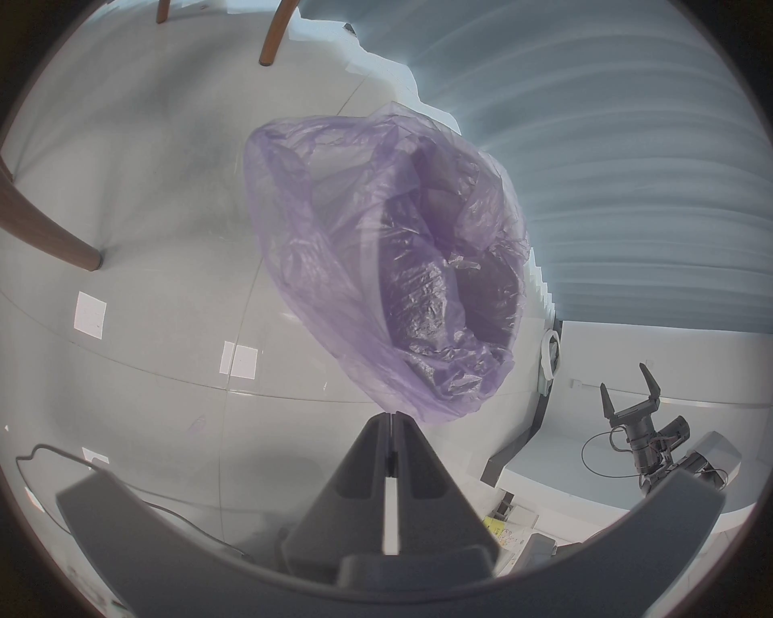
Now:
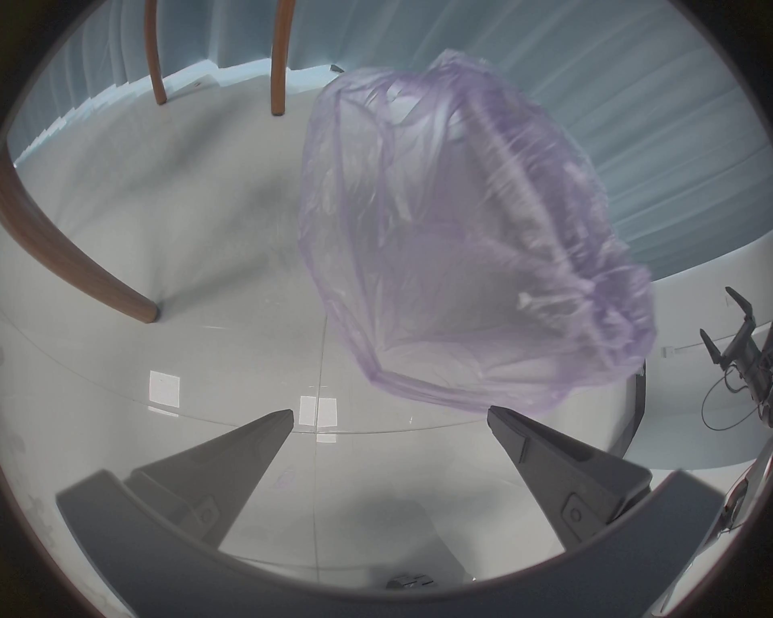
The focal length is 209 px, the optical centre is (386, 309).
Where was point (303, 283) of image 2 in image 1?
[237, 254]
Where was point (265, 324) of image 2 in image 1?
[196, 287]
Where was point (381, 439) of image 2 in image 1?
[282, 403]
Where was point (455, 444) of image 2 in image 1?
[347, 418]
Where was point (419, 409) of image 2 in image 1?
[320, 383]
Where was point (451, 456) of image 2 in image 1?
[342, 427]
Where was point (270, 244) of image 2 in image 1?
[214, 209]
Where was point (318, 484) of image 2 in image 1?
[225, 433]
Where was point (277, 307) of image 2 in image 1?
[209, 272]
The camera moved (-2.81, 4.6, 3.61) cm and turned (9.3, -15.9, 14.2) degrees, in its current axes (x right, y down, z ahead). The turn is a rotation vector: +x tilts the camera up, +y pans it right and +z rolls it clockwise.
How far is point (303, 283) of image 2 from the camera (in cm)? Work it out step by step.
In image 1: (237, 254)
Lens distortion: too large to triangulate
Estimated depth ≈ 26.1 cm
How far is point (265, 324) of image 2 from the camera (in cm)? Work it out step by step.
In image 1: (196, 287)
Lens distortion: too large to triangulate
Estimated depth ≈ 23.4 cm
